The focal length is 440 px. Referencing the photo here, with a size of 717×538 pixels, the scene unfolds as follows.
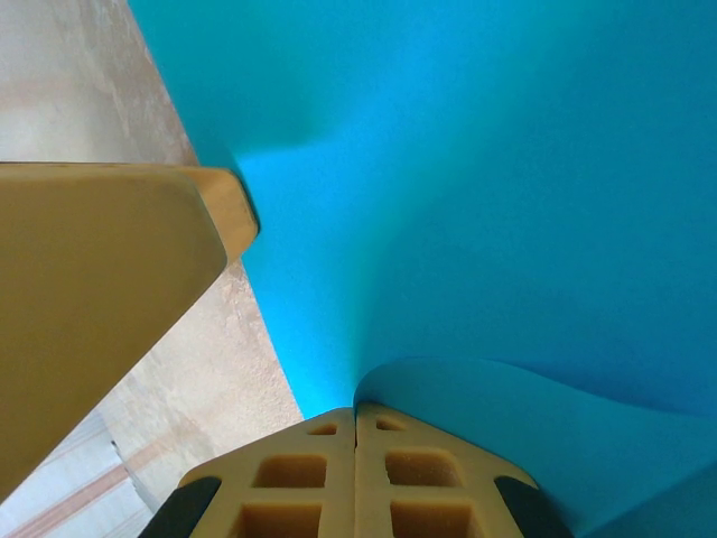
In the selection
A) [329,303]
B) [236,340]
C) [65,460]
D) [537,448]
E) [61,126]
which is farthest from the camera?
[65,460]

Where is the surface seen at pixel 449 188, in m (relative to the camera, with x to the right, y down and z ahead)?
(0.012, -0.010, 0.056)

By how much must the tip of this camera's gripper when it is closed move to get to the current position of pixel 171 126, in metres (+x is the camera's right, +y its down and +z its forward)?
(-0.044, -0.067, 0.009)

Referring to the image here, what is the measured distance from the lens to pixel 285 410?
0.124 m

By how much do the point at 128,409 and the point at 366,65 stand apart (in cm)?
38.7

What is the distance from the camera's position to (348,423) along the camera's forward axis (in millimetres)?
82

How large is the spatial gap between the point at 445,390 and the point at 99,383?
0.049 m

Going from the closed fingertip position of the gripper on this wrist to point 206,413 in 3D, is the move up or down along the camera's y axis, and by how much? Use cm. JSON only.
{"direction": "down", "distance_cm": 2.8}

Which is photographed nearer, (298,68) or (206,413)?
(298,68)

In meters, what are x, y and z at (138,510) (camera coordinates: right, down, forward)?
(-0.330, 0.370, 0.663)

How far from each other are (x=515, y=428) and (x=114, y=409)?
0.466m

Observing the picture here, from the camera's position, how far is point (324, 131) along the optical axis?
0.067m

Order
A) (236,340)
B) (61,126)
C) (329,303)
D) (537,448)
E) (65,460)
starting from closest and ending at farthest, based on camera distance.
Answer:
(537,448)
(329,303)
(236,340)
(61,126)
(65,460)

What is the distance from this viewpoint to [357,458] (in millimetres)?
69

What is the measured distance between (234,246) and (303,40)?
0.129ft

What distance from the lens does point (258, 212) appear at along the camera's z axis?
0.296 feet

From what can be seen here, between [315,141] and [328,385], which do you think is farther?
[328,385]

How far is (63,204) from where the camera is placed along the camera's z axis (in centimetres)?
4.6

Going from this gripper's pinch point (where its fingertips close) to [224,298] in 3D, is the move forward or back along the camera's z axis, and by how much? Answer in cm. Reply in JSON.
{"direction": "forward", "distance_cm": 2.9}

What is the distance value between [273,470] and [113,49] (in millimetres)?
105

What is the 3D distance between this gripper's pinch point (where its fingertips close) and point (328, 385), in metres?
0.011

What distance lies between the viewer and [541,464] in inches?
2.45

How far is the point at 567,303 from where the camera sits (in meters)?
0.051

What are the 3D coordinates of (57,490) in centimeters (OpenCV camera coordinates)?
(-40.2, 30.2, 59.0)

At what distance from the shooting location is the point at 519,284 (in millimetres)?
55

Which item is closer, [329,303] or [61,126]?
[329,303]

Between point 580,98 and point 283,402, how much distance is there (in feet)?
0.347
